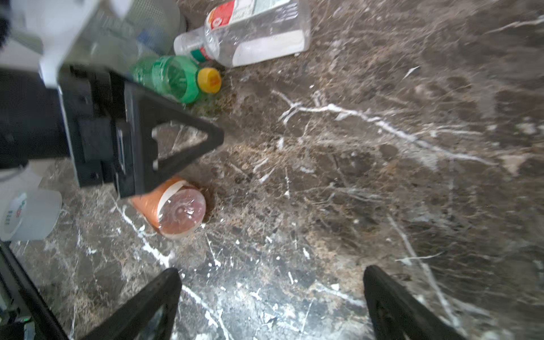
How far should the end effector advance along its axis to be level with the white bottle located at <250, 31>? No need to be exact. 0.21 m
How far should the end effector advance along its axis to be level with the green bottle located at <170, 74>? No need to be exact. 0.23 m
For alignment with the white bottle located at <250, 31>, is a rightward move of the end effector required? no
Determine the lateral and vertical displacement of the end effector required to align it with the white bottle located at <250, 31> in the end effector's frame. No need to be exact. left: 0.03 m and up: 0.12 m
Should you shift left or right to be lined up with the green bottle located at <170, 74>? left
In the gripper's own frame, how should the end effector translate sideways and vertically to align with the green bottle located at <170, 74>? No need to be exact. left: 0.14 m and up: 0.08 m
